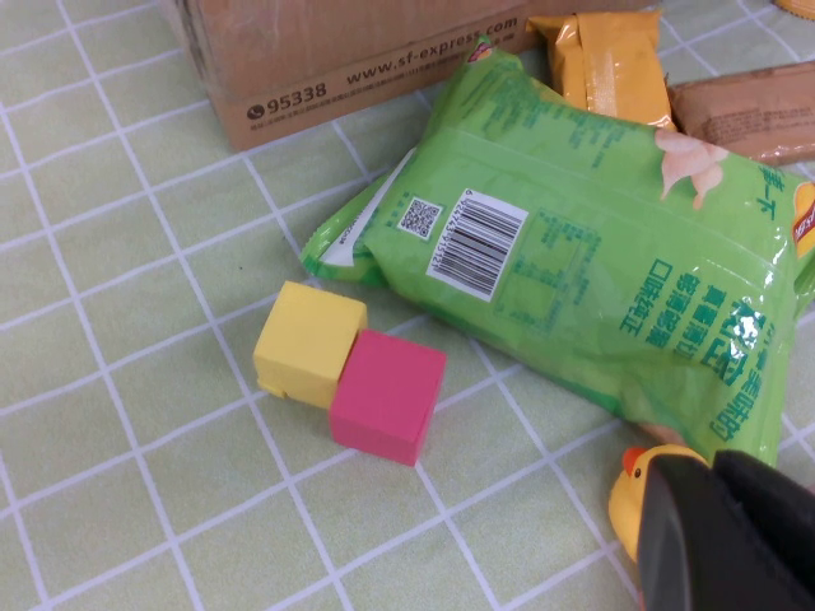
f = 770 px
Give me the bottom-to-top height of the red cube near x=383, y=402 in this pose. ~39 mm.
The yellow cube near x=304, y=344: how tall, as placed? ~37 mm.
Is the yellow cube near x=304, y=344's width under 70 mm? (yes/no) Yes.
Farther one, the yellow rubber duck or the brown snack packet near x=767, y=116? The brown snack packet.
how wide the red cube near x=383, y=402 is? ~37 mm.
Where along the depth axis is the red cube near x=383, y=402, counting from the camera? ~293 mm.
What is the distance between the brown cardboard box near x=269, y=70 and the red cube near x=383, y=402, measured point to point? ~163 mm.
